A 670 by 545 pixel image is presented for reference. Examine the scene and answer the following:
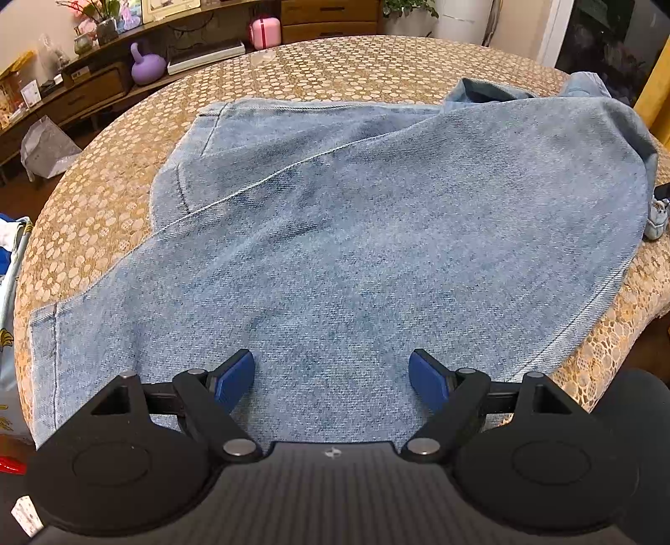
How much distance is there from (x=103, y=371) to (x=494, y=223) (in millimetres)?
267

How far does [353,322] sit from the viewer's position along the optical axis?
16.2 centimetres

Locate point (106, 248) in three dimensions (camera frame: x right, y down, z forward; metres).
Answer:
(-0.175, -0.024, 0.197)

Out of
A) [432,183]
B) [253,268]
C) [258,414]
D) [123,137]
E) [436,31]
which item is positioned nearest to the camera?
[258,414]

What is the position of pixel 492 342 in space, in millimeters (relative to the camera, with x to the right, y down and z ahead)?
(87, 34, 154)

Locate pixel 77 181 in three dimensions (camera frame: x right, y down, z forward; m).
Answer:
(-0.279, -0.108, 0.247)

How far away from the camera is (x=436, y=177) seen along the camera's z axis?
0.210 metres

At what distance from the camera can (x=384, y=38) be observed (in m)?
0.473

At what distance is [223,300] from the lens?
0.552ft

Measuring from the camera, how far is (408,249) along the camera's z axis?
0.604ft

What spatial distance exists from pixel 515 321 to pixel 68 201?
0.398 metres

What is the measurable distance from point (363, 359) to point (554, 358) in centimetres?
11.6

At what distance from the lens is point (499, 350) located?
0.494 ft

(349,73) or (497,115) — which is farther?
(349,73)

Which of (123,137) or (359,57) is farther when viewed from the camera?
(359,57)

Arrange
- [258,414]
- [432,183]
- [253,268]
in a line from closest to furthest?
[258,414]
[253,268]
[432,183]

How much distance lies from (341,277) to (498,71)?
1.736ft

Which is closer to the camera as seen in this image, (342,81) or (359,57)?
(342,81)

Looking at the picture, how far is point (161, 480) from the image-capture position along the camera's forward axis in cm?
4.4

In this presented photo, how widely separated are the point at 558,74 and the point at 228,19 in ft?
5.173

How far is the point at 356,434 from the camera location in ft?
0.445

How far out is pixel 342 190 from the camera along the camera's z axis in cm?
20.7

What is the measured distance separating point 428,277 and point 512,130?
170 mm
